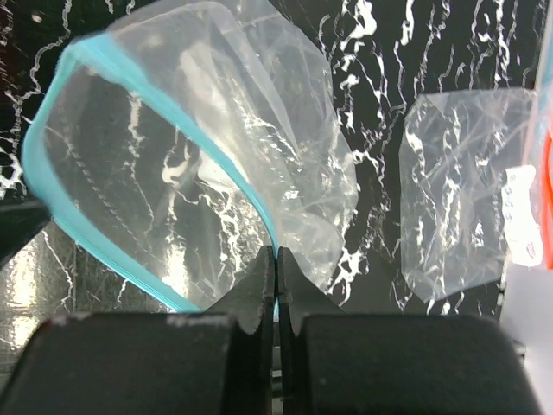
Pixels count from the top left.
Operator: how far the surface at column 173, row 144 from the surface at column 286, row 141
[m] Roughly is fine. Digits only.
Robot: 0.10
Operator: how far the surface at column 42, row 15 from the surface at column 22, row 170
[m] Roughly is fine. Digits only.
Robot: 0.12
Operator: how far the surface at column 442, row 259 from the surface at column 534, row 150
[m] Roughly is fine. Digits only.
Robot: 0.19
